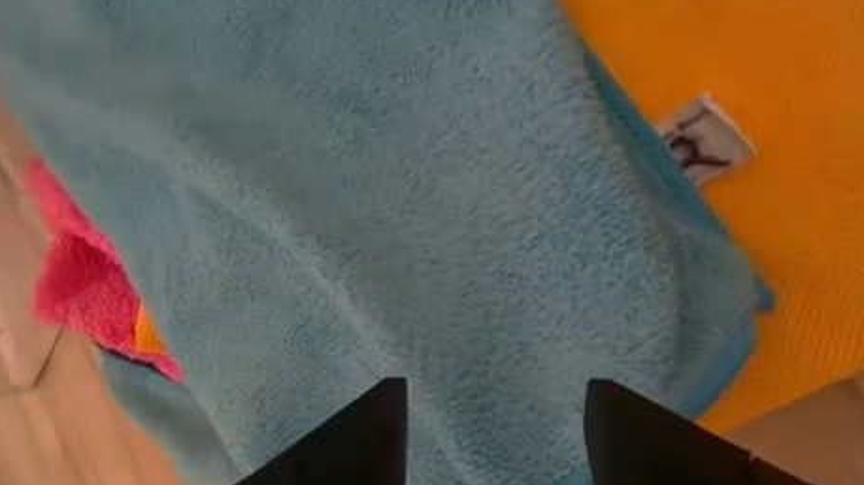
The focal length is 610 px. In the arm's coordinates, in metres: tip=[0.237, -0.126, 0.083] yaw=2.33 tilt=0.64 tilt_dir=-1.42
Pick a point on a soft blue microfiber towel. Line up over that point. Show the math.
Soft blue microfiber towel: at (361, 176)
Going straight down, the gripper lands at: (575, 392)
Offset right in the image ≈ -0.058 m
Offset up in the image ≈ 0.055 m
Image right, in the arm's axes = (cos(yaw), sin(yaw)) = (cos(2.33), sin(2.33)) = (-0.688, 0.725)
Image up, in the arm's axes = (-sin(yaw), cos(yaw)) = (-0.725, -0.688)
Move = offset right × image right + offset up × image up = -0.058 × (-0.688, 0.725) + 0.055 × (-0.725, -0.688) = (0.000, -0.080) m
Goal = tip + move = (0.237, -0.126) + (0.000, -0.080) = (0.237, -0.206) m
Distance to move = √(0.000² + (-0.080)²) = 0.080 m
Lined up already (within 0.02 m)? 0.080 ≥ 0.02, so no
